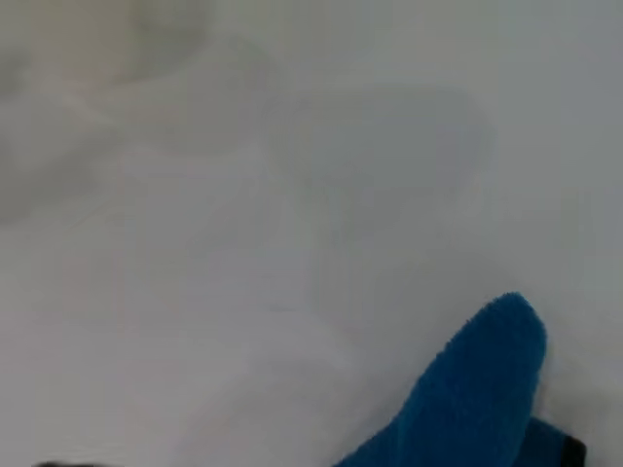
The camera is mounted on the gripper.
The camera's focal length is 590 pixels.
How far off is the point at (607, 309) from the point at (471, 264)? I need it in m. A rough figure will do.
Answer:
About 0.06 meters.
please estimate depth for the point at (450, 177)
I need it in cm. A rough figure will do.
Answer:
28 centimeters, roughly.
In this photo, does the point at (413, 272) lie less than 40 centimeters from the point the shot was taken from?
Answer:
yes
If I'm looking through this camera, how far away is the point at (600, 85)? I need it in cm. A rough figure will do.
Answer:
It's about 29 centimeters away.
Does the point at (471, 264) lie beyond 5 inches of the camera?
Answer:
yes
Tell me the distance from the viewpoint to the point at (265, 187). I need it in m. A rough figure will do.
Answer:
Depth: 0.28 meters.
